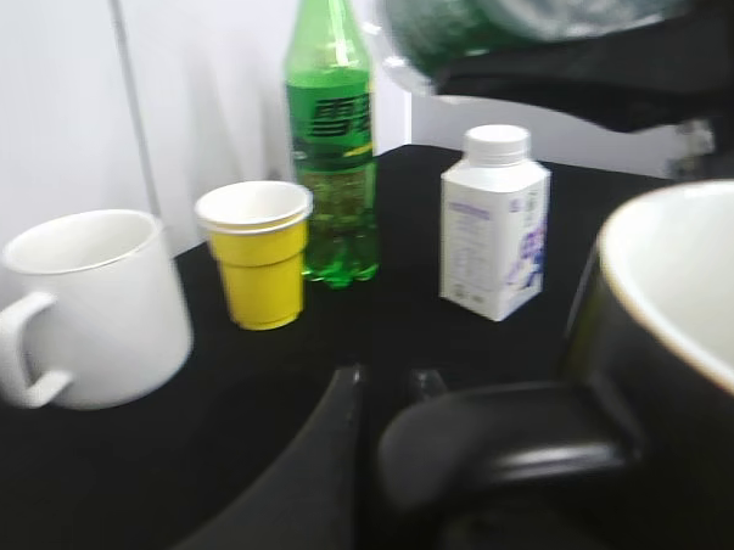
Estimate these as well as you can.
Q1. What's the z-distance of the green soda bottle at <329, 139> from the camera? Give it in millimetres.
A1. 402

Q2. Tell me if the small carton at <494, 230> is nearer to the camera than 800 mm. Answer yes or no.
A2. Yes.

Q3. Distance of pixel <146, 22> relative to pixel <476, 336>? Give it in millimetres.
A3. 329

Q4. Find how much deeper pixel <448, 330> is than pixel <149, 282> in this image. Give it in millimetres.
A4. 61

Q5. Estimate the distance that separates the green soda bottle at <329, 139> and the small carton at <494, 230>. Give it in millimetres.
A5. 126

